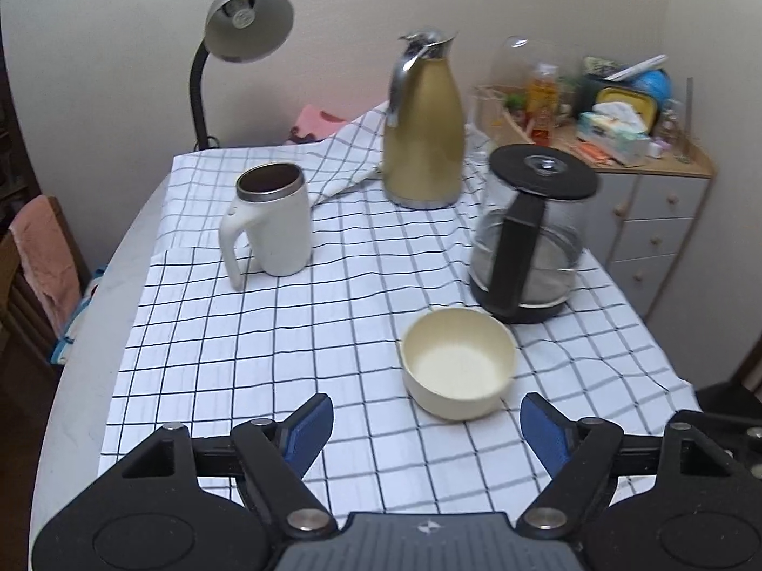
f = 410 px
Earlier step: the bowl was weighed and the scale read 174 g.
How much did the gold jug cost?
Can't tell from the photo.
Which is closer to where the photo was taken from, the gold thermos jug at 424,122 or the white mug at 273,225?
the white mug
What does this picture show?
It shows a robot gripper in front of a table set with a mug, a jug, a bowl and a glass kettle or coffee pot.
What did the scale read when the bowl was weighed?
174 g
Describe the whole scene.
A table covered with a white and dark checked cloth holds several kitchen items, with a black gripper at the bottom of the view. A lamp stands at the back of the table, and a cabinet with assorted things on top is in the corner behind it.
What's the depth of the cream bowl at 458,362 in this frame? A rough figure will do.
about 43 cm
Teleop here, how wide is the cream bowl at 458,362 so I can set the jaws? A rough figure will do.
about 12 cm
